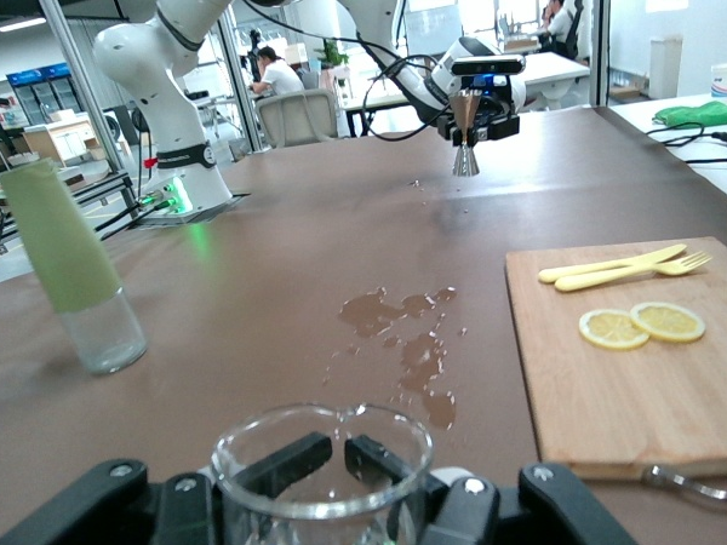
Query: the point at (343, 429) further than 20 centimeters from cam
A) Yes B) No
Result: B
